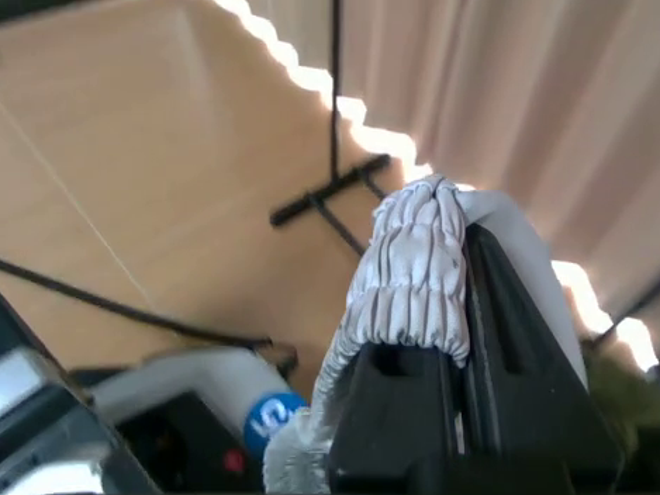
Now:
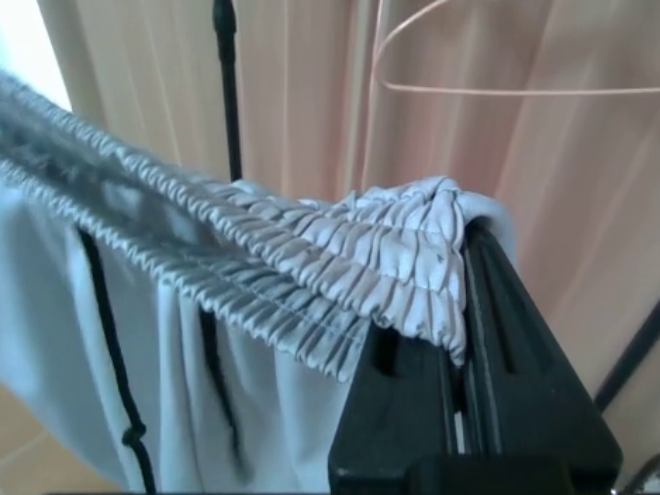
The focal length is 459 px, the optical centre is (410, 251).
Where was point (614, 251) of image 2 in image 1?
out of view
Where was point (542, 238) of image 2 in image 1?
[659, 104]
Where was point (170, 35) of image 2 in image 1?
out of view
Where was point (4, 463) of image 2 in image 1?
[137, 256]
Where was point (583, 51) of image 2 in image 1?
out of view
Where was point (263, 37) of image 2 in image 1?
out of view
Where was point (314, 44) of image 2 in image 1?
out of view
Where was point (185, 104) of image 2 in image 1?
out of view
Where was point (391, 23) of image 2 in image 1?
out of view
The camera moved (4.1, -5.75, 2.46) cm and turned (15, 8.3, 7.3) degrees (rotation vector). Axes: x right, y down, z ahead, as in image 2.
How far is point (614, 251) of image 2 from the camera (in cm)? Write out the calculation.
Same point in image 1: out of view, so can't triangulate
Depth by eye: about 81.9 cm
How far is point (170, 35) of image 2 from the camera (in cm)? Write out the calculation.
Same point in image 1: out of view, so can't triangulate
Depth by eye: about 105.0 cm
